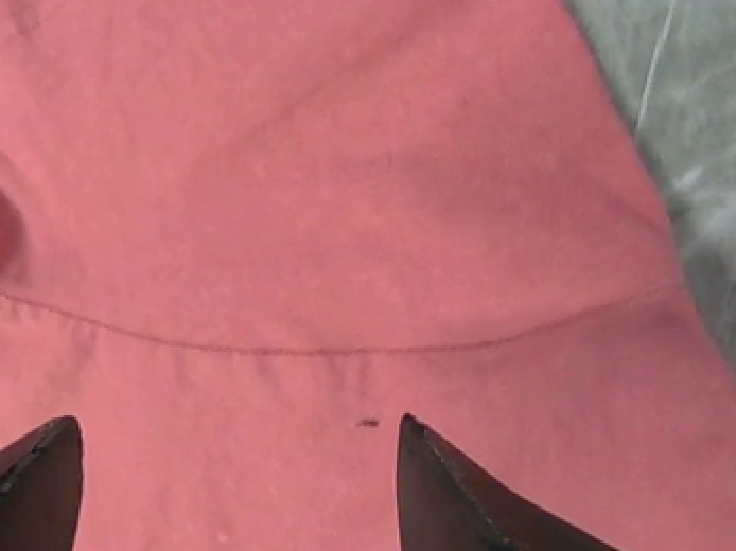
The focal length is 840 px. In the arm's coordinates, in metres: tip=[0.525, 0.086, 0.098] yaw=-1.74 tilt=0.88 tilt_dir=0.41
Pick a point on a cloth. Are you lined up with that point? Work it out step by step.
Cloth: pixel (306, 185)
Going straight down, the gripper lands at: (420, 360)
Gap right in the picture ≈ -0.033 m
Gap up in the picture ≈ 0.045 m
Picture right, in the arm's axes = (cos(yaw), sin(yaw)) = (cos(-1.74), sin(-1.74)) = (-0.168, -0.986)
Picture up, in the arm's axes = (-sin(yaw), cos(yaw)) = (0.986, -0.168)
Move = gap right × picture right + gap up × picture up = -0.033 × (-0.168, -0.986) + 0.045 × (0.986, -0.168) = (0.050, 0.025) m
Target = tip + move = (0.525, 0.086) + (0.050, 0.025) = (0.575, 0.111) m
Length of the move = √(0.050² + 0.025²) = 0.056 m
Lined up (within 0.02 m)? 0.056 ≥ 0.02, so no
